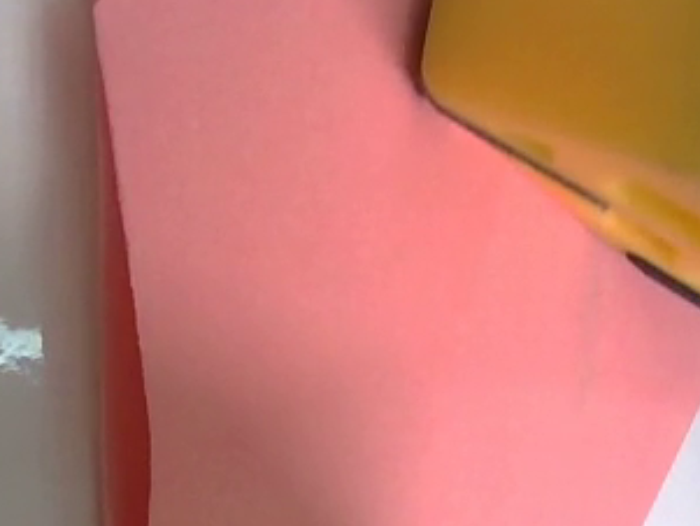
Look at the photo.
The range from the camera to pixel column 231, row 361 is 81mm.
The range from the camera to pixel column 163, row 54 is 77mm.
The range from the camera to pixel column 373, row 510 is 93mm.
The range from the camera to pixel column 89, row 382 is 73mm.
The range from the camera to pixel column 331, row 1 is 88mm.
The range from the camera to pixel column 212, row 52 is 80mm.
